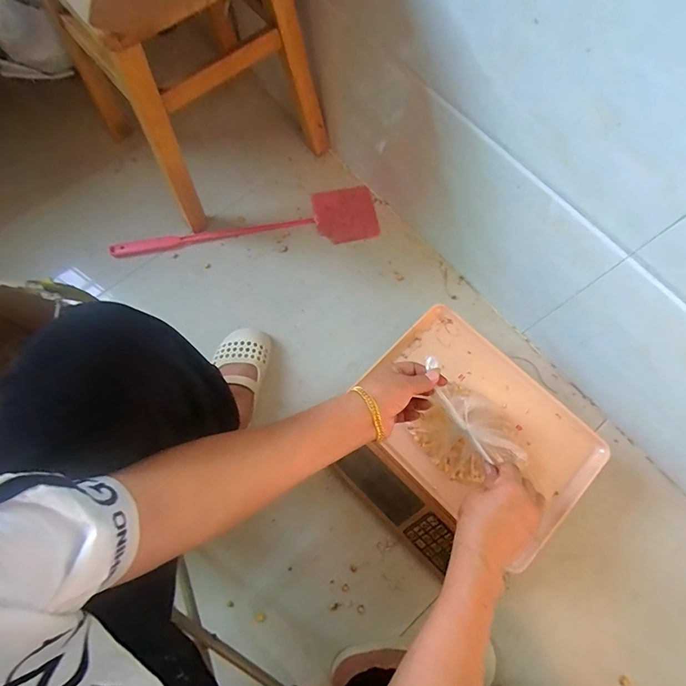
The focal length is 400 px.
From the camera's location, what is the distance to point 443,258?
0.81 meters

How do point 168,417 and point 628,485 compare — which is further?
point 628,485

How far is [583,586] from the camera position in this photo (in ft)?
2.09

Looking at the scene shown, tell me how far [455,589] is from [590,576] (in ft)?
1.41

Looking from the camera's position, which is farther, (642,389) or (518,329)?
(518,329)

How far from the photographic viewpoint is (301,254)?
0.80 m

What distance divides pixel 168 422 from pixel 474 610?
12.41 inches

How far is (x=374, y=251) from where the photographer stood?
80.5 cm

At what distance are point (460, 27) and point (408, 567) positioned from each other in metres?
0.75

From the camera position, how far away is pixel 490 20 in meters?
0.43

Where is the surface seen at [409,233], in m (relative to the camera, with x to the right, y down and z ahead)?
(0.138, -0.226, 0.831)

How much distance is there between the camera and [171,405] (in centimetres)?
35.3

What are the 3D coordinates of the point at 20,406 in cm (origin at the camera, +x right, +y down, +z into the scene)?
(-22.9, 4.5, 28.6)

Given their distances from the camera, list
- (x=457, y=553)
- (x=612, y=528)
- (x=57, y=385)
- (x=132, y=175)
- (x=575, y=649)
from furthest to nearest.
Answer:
1. (x=132, y=175)
2. (x=612, y=528)
3. (x=575, y=649)
4. (x=457, y=553)
5. (x=57, y=385)

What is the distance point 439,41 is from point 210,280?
0.55 metres

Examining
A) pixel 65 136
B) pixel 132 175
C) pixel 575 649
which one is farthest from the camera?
pixel 65 136

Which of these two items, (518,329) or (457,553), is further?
(518,329)

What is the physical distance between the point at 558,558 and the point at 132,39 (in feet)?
3.10

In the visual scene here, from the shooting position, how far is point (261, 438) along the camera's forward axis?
356 mm

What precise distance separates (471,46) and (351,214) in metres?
0.40

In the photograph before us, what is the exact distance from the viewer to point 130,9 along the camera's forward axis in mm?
438

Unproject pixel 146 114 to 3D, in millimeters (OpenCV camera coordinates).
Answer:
(-290, -337, 594)

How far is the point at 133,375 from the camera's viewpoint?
328 millimetres
